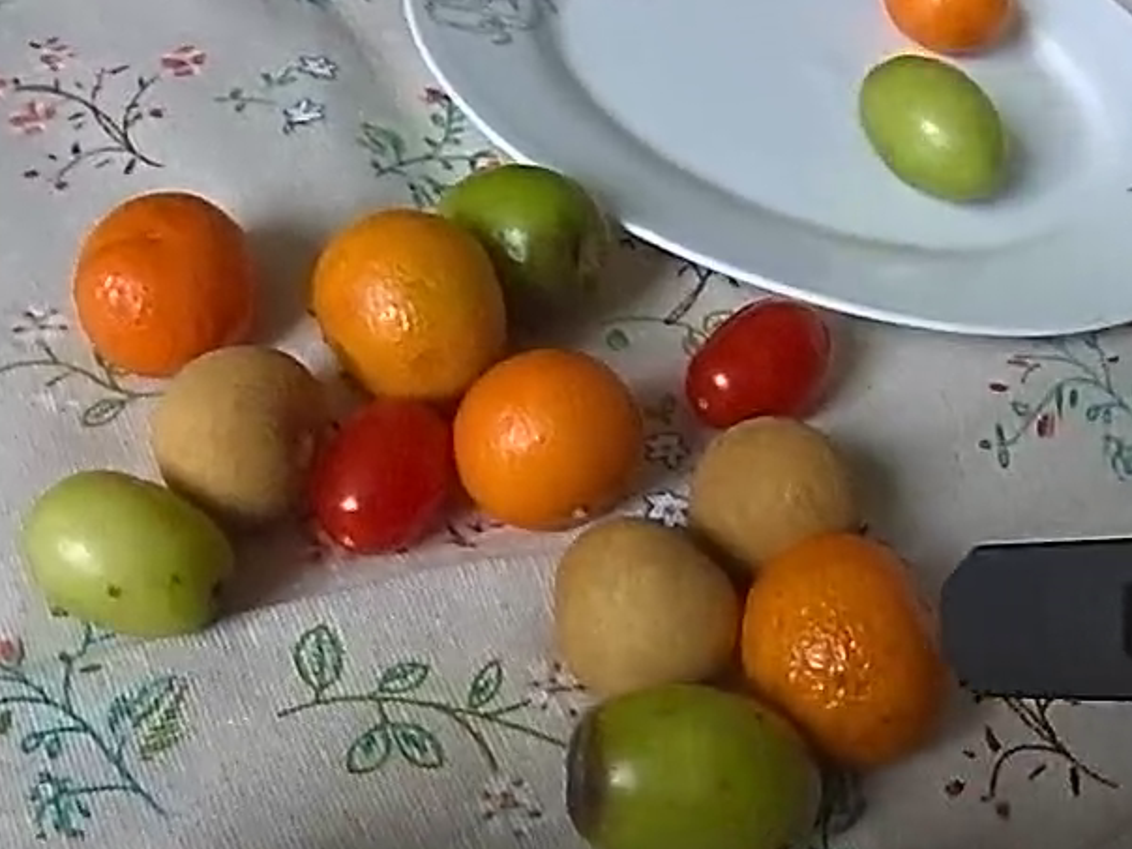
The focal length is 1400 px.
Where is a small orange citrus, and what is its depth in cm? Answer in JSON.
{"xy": [836, 643], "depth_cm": 19.0}
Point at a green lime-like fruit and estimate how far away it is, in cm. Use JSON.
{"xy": [930, 119], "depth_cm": 27.3}
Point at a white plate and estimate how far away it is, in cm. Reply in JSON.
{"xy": [670, 25], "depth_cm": 31.9}
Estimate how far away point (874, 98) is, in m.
0.282
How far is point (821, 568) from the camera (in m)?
0.195
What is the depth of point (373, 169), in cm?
28.2
